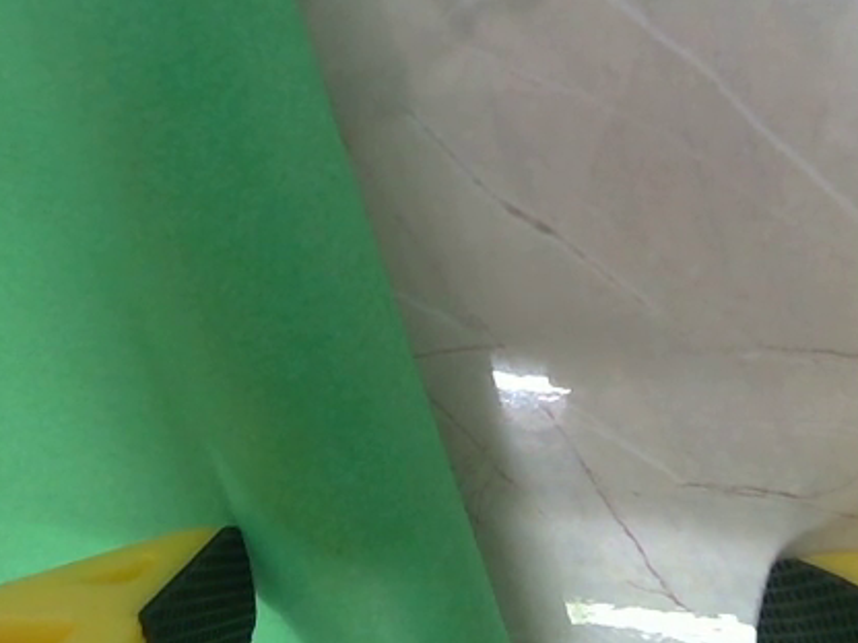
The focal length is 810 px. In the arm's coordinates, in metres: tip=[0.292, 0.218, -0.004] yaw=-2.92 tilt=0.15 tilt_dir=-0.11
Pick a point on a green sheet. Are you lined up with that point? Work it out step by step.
Green sheet: at (135, 336)
Spot straight below the gripper: (525, 567)
Error right in the picture ≈ -0.037 m
Error up in the picture ≈ 0.032 m
Picture right, in the arm's axes = (cos(yaw), sin(yaw)) = (cos(-2.92), sin(-2.92)) = (-0.976, -0.220)
Picture up, in the arm's axes = (-sin(yaw), cos(yaw)) = (0.220, -0.976)
Move = error right · picture right + error up · picture up = -0.037 · (-0.976, -0.220) + 0.032 · (0.220, -0.976) = (0.043, -0.023) m
Target = tip + move = (0.292, 0.218) + (0.043, -0.023) = (0.335, 0.195) m
Distance to move = √(0.043² + (-0.023)²) = 0.049 m
Lined up (within 0.02 m)? 0.049 ≥ 0.02, so no
